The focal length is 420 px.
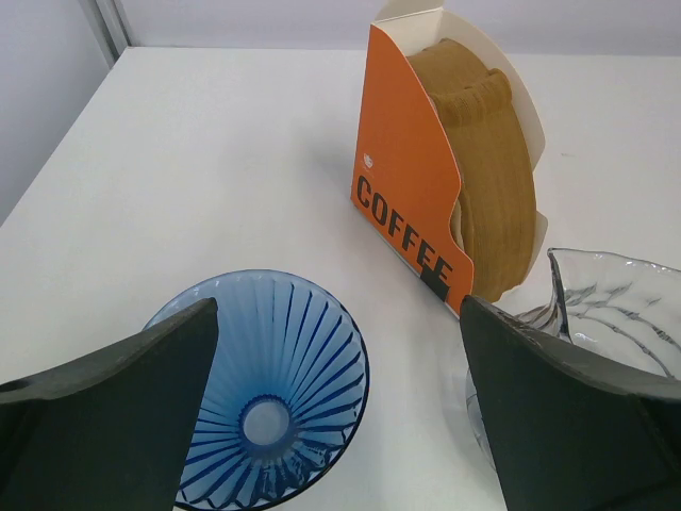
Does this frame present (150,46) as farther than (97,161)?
Yes

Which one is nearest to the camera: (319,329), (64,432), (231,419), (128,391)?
(64,432)

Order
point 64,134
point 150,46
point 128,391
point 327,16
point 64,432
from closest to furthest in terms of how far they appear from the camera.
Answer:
point 64,432 → point 128,391 → point 64,134 → point 327,16 → point 150,46

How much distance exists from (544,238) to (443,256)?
0.356 feet

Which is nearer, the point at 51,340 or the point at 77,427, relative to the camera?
the point at 77,427

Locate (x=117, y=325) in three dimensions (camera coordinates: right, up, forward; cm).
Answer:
(-14.3, -4.2, 26.1)

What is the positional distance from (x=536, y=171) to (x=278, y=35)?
0.317 m

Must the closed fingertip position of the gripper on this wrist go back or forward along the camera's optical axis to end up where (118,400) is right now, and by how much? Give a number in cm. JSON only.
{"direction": "back", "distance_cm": 6.6}

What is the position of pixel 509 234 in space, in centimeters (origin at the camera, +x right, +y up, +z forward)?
(9.5, 1.4, 24.0)

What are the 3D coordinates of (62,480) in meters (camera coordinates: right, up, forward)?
(-0.047, -0.037, 0.069)

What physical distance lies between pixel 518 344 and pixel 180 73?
462mm

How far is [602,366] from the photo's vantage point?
0.278 feet

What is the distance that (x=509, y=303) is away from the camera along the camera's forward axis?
0.895 feet

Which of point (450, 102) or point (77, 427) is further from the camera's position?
point (450, 102)

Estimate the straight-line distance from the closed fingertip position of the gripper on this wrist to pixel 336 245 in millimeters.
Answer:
155

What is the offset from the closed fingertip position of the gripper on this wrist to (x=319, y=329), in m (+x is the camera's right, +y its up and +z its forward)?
(-0.009, -0.014, 0.040)

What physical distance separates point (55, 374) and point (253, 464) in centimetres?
14.3

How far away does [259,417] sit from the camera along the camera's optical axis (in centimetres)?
22.3

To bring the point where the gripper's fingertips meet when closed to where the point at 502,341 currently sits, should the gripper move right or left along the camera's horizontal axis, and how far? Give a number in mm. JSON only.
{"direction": "right", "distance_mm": 45}

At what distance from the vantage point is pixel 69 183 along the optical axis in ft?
1.114

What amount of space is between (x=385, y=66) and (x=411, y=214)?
86mm

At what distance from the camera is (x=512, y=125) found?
0.229 metres

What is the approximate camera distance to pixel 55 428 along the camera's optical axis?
0.216 feet

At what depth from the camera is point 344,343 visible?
18.0 centimetres

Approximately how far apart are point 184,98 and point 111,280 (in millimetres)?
222

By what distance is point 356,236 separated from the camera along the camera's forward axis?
307 millimetres

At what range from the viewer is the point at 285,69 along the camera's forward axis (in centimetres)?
45.2
